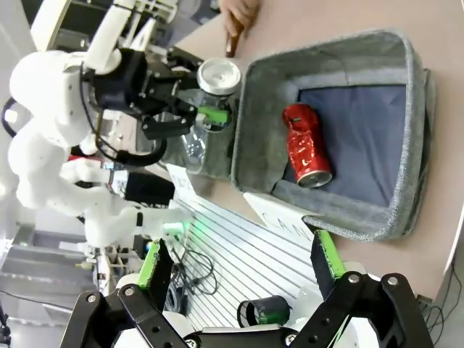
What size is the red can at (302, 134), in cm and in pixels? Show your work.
Physical size ≈ 13.0 cm
Edge pixels: (295, 104), (316, 186)
Apparent size = √((316 - 295)² + (186 - 104)²) = 85 px
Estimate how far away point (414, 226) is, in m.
0.261
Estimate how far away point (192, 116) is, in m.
0.315
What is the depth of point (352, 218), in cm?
32.6
